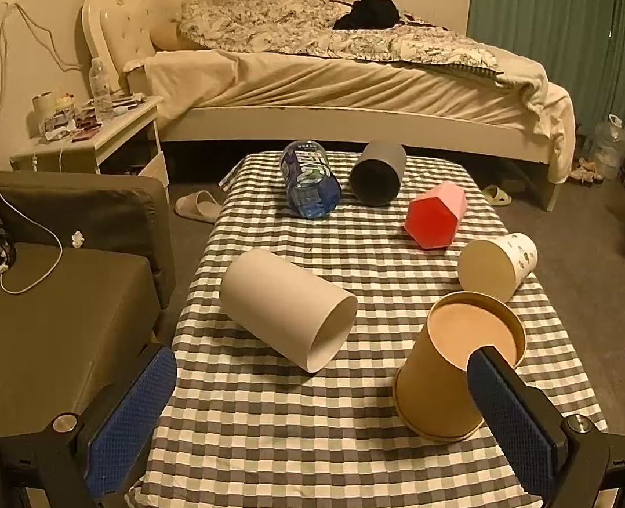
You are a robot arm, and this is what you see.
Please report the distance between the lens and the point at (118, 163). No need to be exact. 115 cm.
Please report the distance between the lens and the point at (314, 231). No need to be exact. 44 cm.
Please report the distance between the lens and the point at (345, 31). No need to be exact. 133 cm.
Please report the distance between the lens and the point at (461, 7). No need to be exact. 212 cm.
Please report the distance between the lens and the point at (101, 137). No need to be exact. 86 cm.
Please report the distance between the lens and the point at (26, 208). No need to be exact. 68 cm.
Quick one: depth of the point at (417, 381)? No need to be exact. 23 cm.
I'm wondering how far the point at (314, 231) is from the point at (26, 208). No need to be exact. 77 cm.
